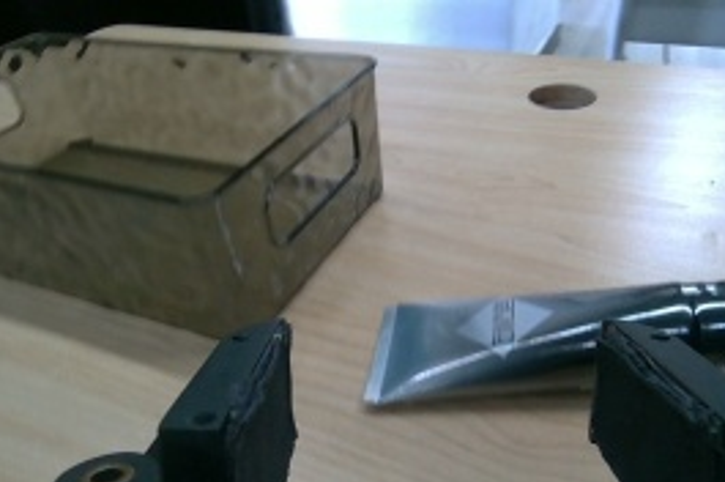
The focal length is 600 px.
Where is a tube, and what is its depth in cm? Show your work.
Position in the image: (488, 346)
Edges: (558, 294), (565, 387)
Size in pixels = sqrt((565 - 558)^2 + (387 - 294)^2) = 93 px
Actual size: about 3.7 cm
Depth = focal length * actual size / size in pixels = 600 * 3.7 / 93 = 23.9 cm
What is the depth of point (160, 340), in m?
0.273
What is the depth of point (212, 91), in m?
0.368
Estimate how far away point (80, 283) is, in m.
0.282
